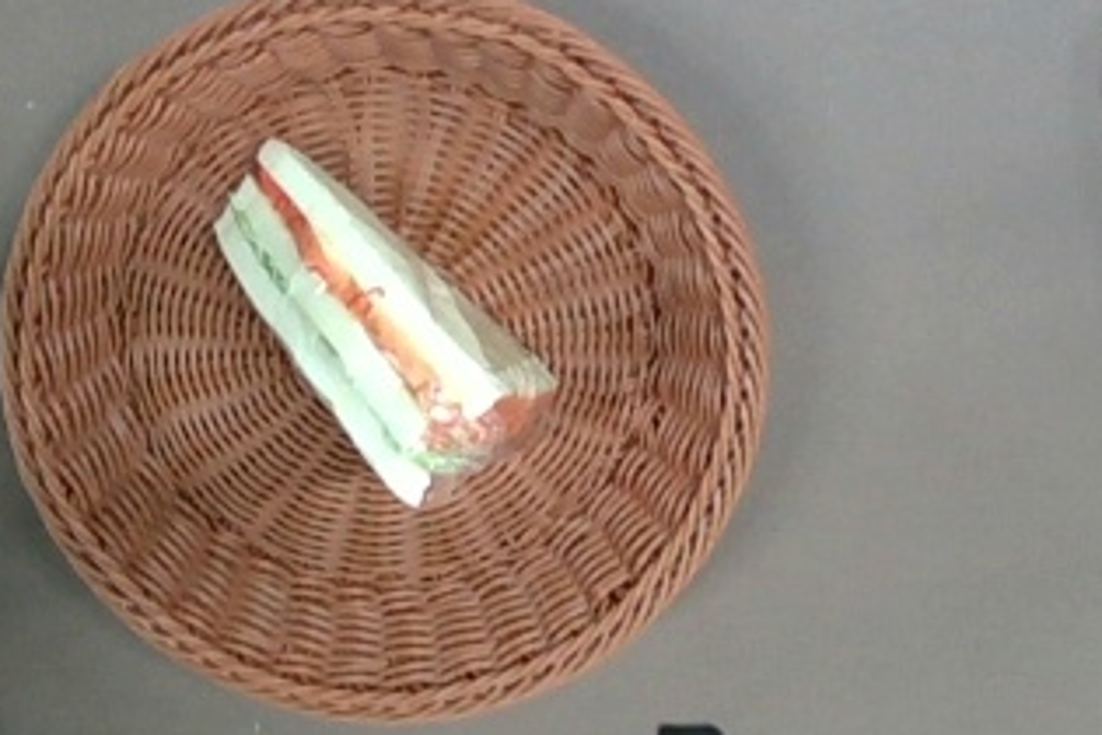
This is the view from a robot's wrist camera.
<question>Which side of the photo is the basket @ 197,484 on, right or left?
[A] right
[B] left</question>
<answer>[B] left</answer>
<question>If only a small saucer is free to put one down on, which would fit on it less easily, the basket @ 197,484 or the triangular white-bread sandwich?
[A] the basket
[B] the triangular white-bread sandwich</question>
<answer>[A] the basket</answer>
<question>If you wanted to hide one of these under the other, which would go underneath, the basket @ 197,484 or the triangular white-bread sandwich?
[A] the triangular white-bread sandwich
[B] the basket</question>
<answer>[A] the triangular white-bread sandwich</answer>
